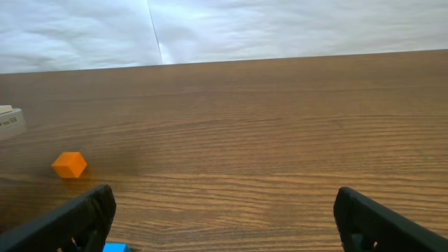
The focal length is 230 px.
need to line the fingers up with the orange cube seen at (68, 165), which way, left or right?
Confirmed: left.

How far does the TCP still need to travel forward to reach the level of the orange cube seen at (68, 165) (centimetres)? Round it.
Looks like 17 cm.

